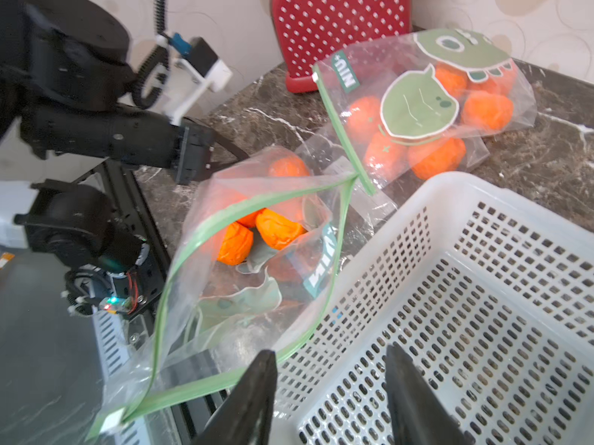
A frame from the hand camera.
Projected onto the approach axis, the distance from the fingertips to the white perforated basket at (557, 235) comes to 13.2 cm.
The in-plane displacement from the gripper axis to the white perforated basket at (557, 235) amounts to 19.9 cm right and 2.5 cm down.
